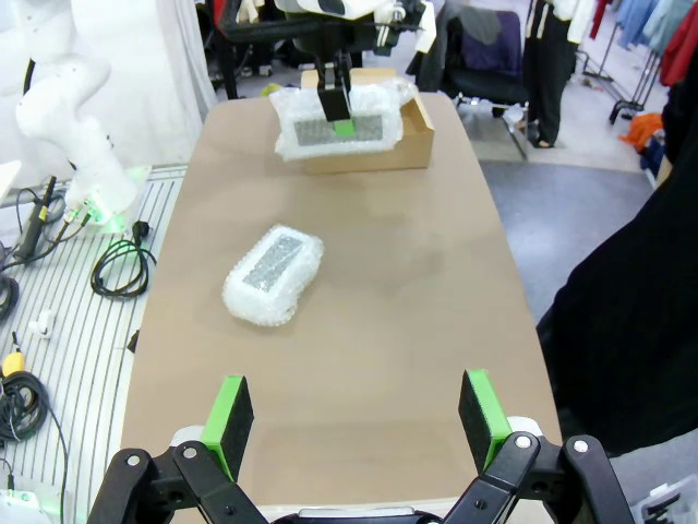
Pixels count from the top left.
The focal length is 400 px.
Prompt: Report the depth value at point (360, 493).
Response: 0.421 metres

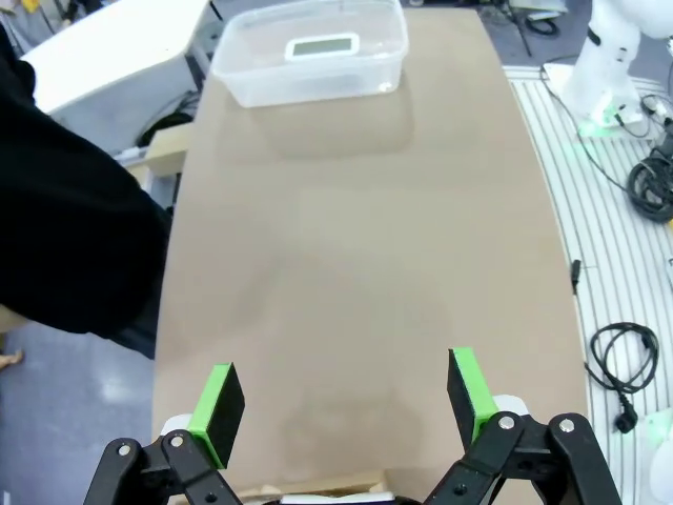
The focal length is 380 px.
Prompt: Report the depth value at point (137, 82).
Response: 2.168 metres

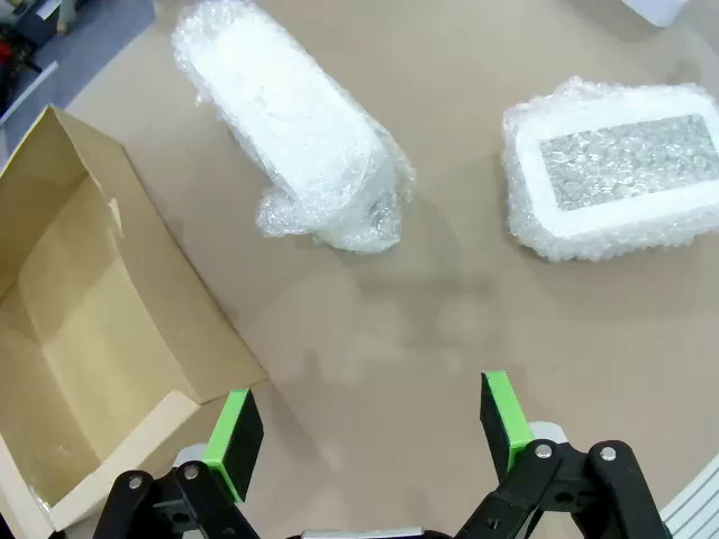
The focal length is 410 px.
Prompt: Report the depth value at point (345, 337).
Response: 0.251 metres

